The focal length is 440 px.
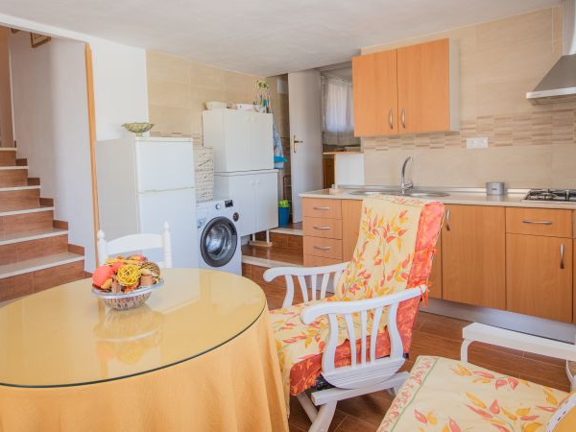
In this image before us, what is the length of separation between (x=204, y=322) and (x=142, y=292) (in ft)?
0.84

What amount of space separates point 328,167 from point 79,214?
387cm

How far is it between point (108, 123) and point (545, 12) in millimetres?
3708

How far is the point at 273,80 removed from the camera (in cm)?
600

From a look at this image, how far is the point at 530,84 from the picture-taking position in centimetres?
351

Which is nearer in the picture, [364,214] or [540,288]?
[364,214]

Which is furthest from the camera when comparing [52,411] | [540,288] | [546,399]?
[540,288]

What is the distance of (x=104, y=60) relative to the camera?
12.9 feet

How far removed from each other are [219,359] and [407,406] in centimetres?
60

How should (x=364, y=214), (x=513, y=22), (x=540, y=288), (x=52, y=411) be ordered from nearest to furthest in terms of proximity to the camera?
(x=52, y=411) < (x=364, y=214) < (x=540, y=288) < (x=513, y=22)

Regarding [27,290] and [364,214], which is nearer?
[364,214]

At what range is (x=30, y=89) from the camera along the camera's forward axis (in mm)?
4668

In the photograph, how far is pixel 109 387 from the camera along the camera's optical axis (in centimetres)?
106

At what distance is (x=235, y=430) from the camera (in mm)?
1250

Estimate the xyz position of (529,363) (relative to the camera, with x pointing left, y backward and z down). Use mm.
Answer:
(-1435, -2644, 876)

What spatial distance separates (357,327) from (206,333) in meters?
0.93

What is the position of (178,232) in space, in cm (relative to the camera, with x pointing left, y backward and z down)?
(99, -395, 15)

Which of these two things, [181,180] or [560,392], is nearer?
[560,392]

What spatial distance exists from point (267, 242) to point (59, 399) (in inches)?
173

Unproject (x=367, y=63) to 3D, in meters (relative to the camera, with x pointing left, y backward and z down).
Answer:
(-0.71, -3.94, -1.36)

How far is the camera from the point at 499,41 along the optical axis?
3611 millimetres

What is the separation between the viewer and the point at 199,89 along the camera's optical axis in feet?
15.9

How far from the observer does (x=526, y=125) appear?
11.6 feet
